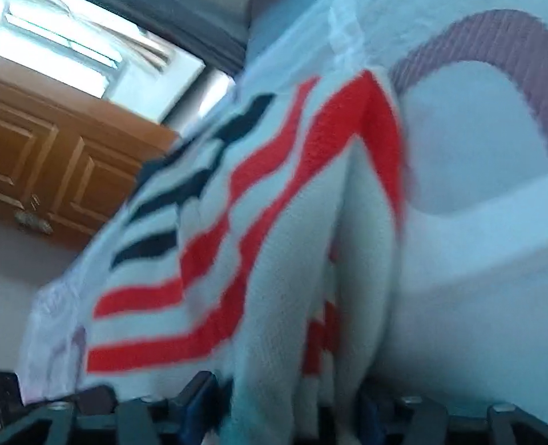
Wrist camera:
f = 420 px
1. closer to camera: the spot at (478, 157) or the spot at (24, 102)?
The spot at (478, 157).
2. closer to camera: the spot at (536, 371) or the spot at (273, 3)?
The spot at (536, 371).
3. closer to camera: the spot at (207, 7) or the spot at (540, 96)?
The spot at (540, 96).
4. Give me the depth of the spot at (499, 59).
~144 millimeters.
